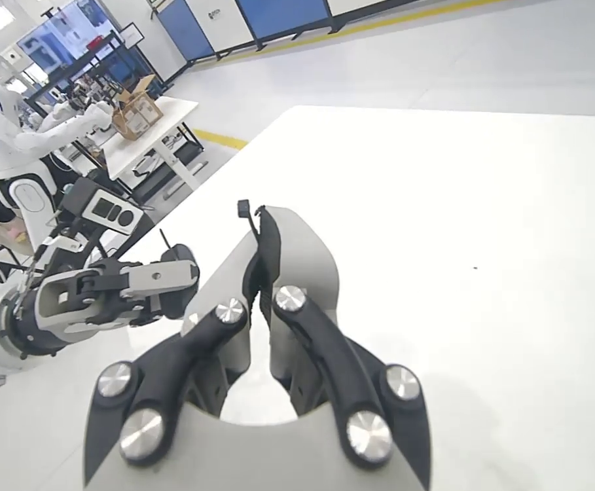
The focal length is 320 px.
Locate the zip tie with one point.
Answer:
(242, 209)

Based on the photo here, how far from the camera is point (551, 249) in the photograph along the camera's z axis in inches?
11.29

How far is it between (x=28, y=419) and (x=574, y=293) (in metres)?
2.33

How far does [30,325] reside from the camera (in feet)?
0.68

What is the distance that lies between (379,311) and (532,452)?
5.45 inches

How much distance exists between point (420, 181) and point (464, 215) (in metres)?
0.08

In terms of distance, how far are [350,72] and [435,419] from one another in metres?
2.31

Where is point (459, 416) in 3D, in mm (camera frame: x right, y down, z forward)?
(120, 127, 243)

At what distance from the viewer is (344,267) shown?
366 millimetres

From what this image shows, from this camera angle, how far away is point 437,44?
178.8cm

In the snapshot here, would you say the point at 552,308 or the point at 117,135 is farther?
the point at 117,135

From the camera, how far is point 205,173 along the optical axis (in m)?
2.28

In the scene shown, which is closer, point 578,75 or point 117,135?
point 578,75

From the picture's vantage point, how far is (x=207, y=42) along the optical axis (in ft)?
12.88

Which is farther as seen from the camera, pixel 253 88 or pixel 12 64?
pixel 12 64

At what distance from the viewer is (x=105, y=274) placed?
194mm

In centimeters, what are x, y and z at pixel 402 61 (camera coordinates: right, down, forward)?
(64.6, -114.6, 186.7)

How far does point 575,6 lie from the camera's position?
4.796 feet
